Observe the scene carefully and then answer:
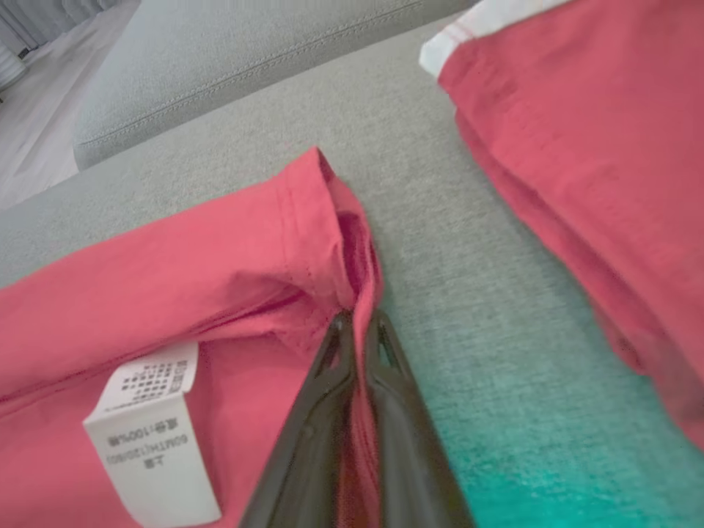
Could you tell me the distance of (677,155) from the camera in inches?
3.25

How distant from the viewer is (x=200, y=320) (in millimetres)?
112

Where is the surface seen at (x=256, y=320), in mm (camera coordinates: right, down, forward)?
(-30, 17, 111)

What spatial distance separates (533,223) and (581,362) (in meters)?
0.039

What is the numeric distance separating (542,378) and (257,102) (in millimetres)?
235

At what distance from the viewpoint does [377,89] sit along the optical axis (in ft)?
0.651

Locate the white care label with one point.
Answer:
(153, 432)

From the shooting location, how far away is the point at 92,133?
0.428 metres

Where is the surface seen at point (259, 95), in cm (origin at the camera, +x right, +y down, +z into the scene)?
(-6.3, -11.5, 25.6)

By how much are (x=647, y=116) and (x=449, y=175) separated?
6.2cm

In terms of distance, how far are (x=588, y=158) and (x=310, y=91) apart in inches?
6.93

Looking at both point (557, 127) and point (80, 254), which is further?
point (80, 254)

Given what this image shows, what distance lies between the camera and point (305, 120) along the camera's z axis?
0.200 meters

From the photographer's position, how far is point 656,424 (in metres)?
0.077

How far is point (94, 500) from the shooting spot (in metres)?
0.099

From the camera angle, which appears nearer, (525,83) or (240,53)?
(525,83)

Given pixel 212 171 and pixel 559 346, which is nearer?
pixel 559 346

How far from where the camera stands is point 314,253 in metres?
0.107
